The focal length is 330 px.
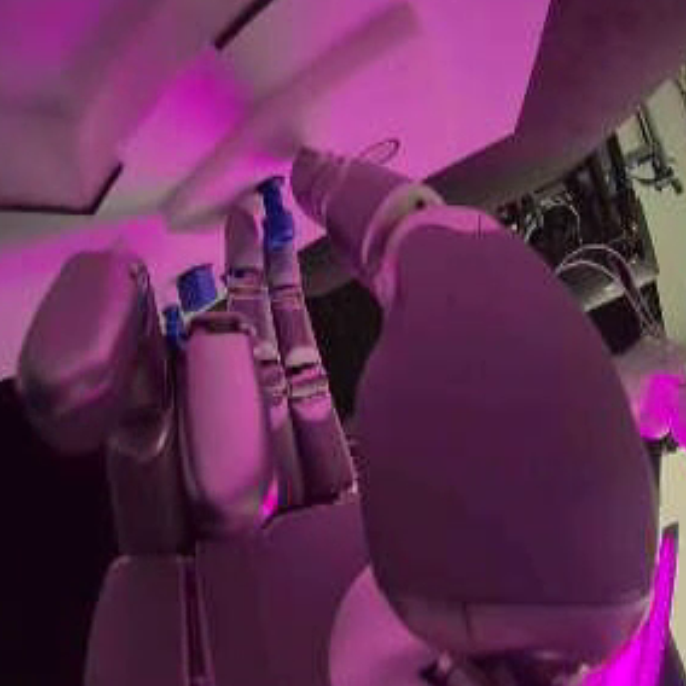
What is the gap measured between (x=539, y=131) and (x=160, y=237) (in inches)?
11.26

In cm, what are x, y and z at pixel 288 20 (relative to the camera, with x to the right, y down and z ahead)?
(-1.4, -6.1, 6.1)

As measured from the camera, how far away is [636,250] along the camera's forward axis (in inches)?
17.45

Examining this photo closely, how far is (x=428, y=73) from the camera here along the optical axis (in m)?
0.102

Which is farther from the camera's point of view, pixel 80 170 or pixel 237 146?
pixel 237 146

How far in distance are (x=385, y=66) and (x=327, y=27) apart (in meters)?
0.027

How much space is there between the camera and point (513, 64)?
0.367 feet

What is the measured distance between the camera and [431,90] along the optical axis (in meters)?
0.114

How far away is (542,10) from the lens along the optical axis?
0.079 m

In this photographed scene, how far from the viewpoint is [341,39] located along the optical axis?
0.074 m

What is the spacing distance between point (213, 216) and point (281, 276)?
0.121 ft

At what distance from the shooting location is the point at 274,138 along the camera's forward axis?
0.097 meters

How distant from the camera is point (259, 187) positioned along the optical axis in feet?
0.398

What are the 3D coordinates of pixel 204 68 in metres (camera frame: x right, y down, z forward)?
(-0.035, -0.053, 0.064)

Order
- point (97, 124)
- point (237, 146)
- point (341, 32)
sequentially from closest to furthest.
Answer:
point (97, 124), point (341, 32), point (237, 146)

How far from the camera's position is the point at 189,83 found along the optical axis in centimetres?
6.6

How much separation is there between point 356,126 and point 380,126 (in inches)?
0.59

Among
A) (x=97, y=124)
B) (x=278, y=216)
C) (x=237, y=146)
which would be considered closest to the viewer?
(x=97, y=124)

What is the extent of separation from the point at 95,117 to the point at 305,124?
6.9cm

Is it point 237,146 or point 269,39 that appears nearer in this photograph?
point 269,39

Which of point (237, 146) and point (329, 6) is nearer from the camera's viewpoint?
point (329, 6)

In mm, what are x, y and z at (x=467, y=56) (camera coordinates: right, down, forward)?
(47, -88, 99)
